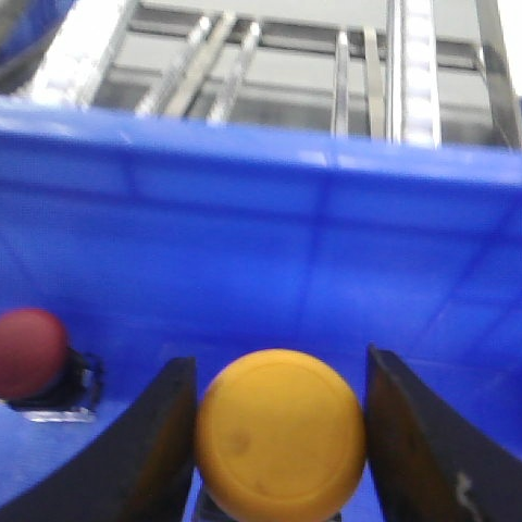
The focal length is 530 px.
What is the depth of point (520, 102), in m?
0.41
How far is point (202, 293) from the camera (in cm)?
25.5
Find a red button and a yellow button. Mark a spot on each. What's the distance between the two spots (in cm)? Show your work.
Red button: at (20, 352), depth ≈ 21.9 cm
Yellow button: at (282, 434), depth ≈ 10.4 cm
Offset across the image ≈ 10.6 cm
Depth offset = 21.9 − 10.4 = 11.5 cm
Distance = √(offset across the image² + depth offset²) = √(10.6² + 11.5²) = 15.6 cm
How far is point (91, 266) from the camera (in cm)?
24.7
